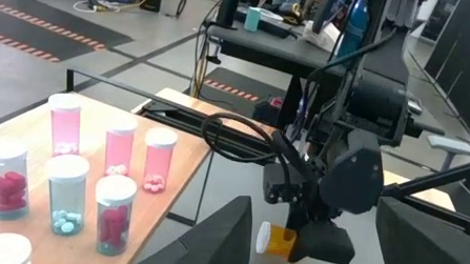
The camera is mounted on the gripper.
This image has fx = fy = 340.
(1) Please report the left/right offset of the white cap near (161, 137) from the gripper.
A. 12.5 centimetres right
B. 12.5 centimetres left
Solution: B.
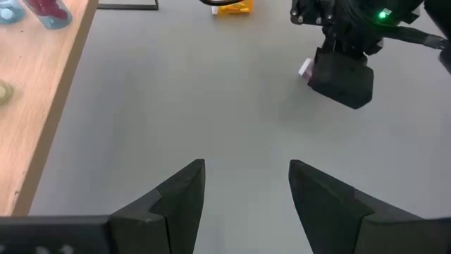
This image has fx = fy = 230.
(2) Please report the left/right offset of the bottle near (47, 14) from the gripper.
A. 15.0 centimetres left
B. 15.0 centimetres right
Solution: A.
